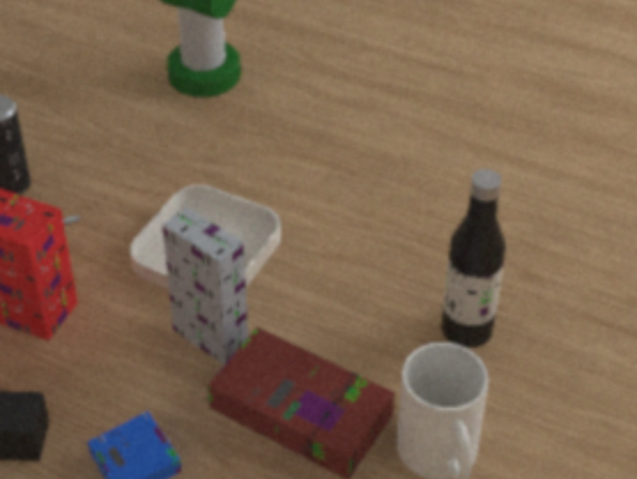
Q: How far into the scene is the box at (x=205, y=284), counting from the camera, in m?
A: 1.29
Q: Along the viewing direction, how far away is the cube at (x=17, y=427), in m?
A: 1.24
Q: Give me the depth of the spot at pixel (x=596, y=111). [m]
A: 1.69
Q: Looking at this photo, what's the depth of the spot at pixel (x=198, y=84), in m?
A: 1.68
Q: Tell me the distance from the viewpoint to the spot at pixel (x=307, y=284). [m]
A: 1.45
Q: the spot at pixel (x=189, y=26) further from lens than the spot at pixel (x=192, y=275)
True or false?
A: True
